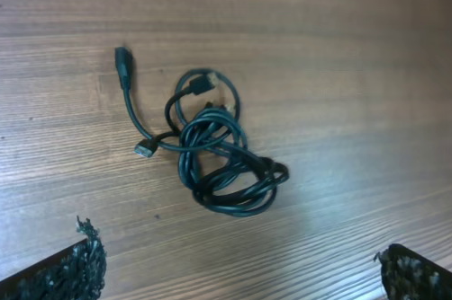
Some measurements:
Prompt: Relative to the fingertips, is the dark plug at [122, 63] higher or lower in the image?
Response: Higher

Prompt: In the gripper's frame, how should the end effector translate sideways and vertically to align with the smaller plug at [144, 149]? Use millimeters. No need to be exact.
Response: Left 109mm / down 61mm

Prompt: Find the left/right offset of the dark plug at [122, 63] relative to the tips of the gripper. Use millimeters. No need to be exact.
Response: Left 130mm

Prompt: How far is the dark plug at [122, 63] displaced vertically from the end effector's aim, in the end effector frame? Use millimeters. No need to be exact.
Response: Up 22mm

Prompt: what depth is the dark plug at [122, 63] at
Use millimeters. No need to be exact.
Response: 301mm

